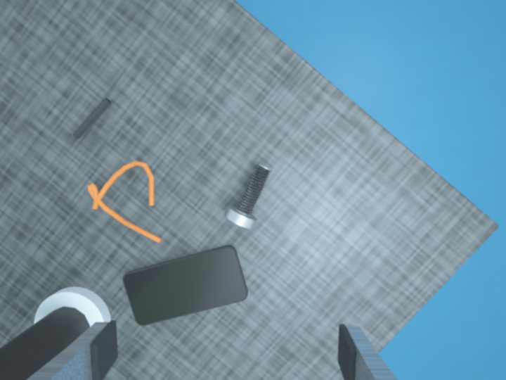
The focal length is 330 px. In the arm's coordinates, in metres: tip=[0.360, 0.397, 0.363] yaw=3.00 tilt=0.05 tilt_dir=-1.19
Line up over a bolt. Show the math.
Bolt: pixel (248, 200)
Spot straight below the gripper: (258, 208)
Error right in the image ≈ -0.010 m
Error up in the image ≈ 0.013 m
Image right, in the arm's axes = (cos(yaw), sin(yaw)) = (cos(3.00), sin(3.00)) = (-0.990, 0.141)
Image up, in the arm's axes = (-sin(yaw), cos(yaw)) = (-0.141, -0.990)
Move = error right · image right + error up · image up = -0.010 · (-0.990, 0.141) + 0.013 · (-0.141, -0.990) = (0.008, -0.014) m
Target = tip + move = (0.360, 0.397) + (0.008, -0.014) = (0.368, 0.383) m
Distance to move = √(0.008² + (-0.014)²) = 0.016 m
Lined up to begin with (within 0.02 m)? 0.016 < 0.02, so yes
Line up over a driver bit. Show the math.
Driver bit: pixel (92, 118)
Spot straight below the gripper: (258, 208)
Error right in the image ≈ -0.198 m
Error up in the image ≈ 0.106 m
Image right, in the arm's axes = (cos(yaw), sin(yaw)) = (cos(3.00), sin(3.00)) = (-0.990, 0.141)
Image up, in the arm's axes = (-sin(yaw), cos(yaw)) = (-0.141, -0.990)
Move = error right · image right + error up · image up = -0.198 · (-0.990, 0.141) + 0.106 · (-0.141, -0.990) = (0.181, -0.133) m
Target = tip + move = (0.360, 0.397) + (0.181, -0.133) = (0.541, 0.264) m
Distance to move = √(0.181² + (-0.133)²) = 0.225 m
Lined up to begin with (within 0.02 m)? 0.225 ≥ 0.02, so no
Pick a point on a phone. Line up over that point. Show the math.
Phone: pixel (185, 285)
Spot straight below the gripper: (258, 208)
Error right in the image ≈ -0.087 m
Error up in the image ≈ -0.095 m
Image right, in the arm's axes = (cos(yaw), sin(yaw)) = (cos(3.00), sin(3.00)) = (-0.990, 0.141)
Image up, in the arm's axes = (-sin(yaw), cos(yaw)) = (-0.141, -0.990)
Move = error right · image right + error up · image up = -0.087 · (-0.990, 0.141) + (-0.095) · (-0.141, -0.990) = (0.100, 0.082) m
Target = tip + move = (0.360, 0.397) + (0.100, 0.082) = (0.460, 0.479) m
Distance to move = √(0.100² + 0.082²) = 0.129 m
Lined up to begin with (within 0.02 m)? 0.129 ≥ 0.02, so no
